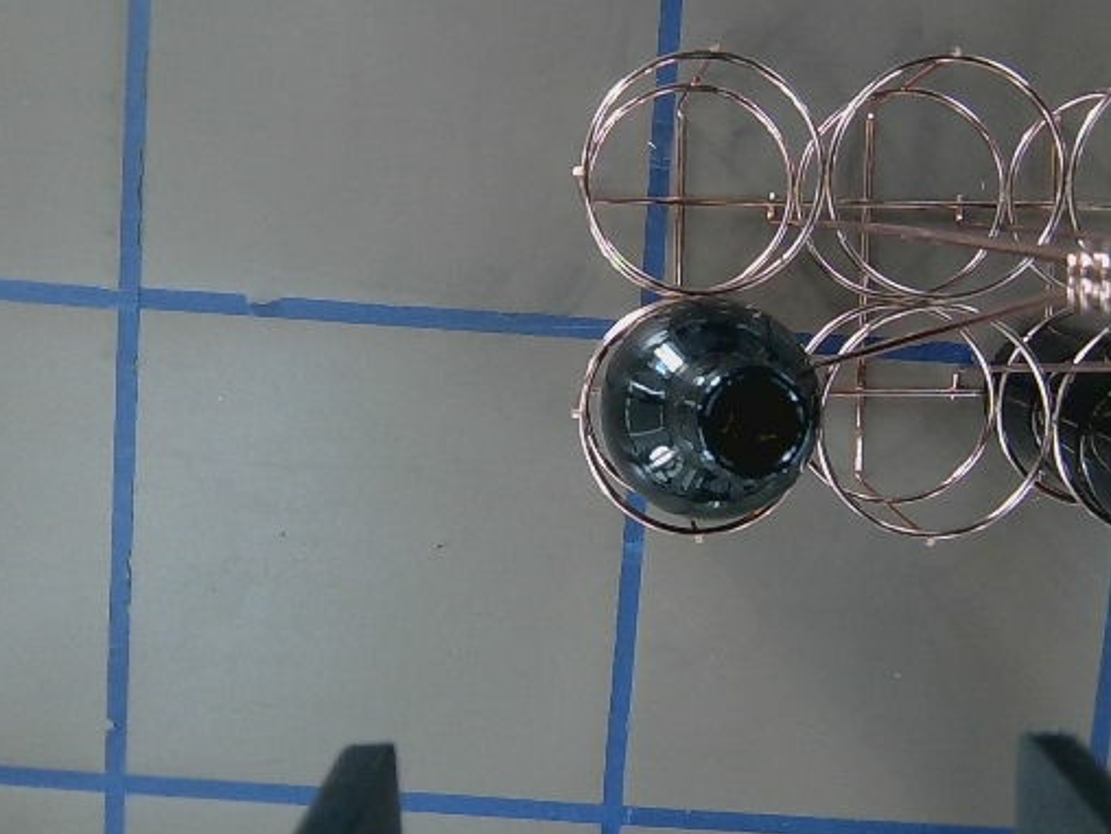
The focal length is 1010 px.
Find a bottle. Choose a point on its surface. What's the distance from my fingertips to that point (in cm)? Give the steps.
Where the fingertips would meet: at (702, 758), depth ≈ 16.0 cm
Bottle: at (711, 395), depth ≈ 22.6 cm
Forward = object depth − fingertip depth = 22.6 − 16.0 = 6.6 cm
Right of the fingertips ≈ 0.7 cm
Down from the fingertips ≈ -5.6 cm
Total distance = √(forward² + right² + down²) = √(6.6² + 0.7² + (-5.6)²) = 8.7 cm
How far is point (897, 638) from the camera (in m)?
0.492
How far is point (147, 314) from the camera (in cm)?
47.3
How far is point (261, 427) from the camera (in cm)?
47.9
